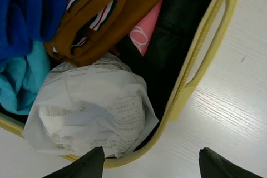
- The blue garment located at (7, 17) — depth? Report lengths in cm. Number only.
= 23.0
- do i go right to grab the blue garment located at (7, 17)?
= No
